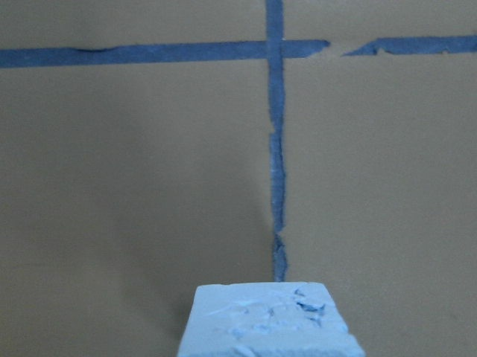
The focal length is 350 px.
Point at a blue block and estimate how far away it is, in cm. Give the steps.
Pixel: (254, 319)
Edges: (188, 319), (342, 319)
Span in the image = 342 − 188 = 154 px
Actual span ≈ 5.5 cm
Depth = focal length × actual span ÷ span in the image = 350 × 5.5 ÷ 154 = 12.5 cm
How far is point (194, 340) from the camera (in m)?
0.11
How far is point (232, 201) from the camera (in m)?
0.20
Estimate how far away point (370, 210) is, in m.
0.21
